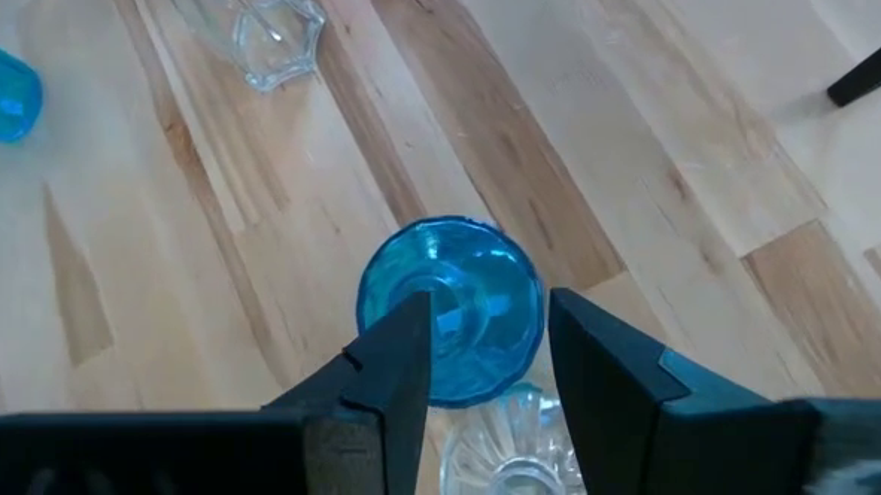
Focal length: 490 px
lateral gap from the gripper to the textured teal-blue vase at (0, 90) (cm; use signs: + is right)	-28
the blue vase at (447, 257) along-axis offset from fingertips (cm)	5
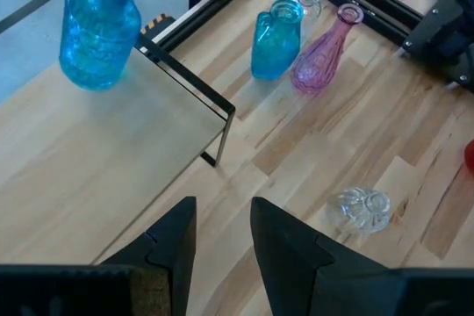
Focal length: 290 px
lateral gap from the gripper to the blue vase at (101, 21) (cm; use signs: + is right)	-10
the blue vase at (101, 21) along-axis offset from fingertips (cm)	17
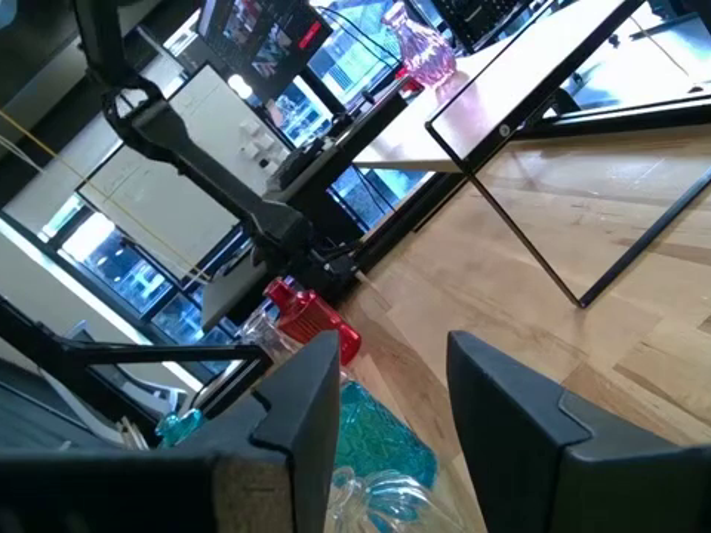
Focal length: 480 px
the textured teal-blue vase at (379, 446) along-axis offset from fingertips (cm)	16
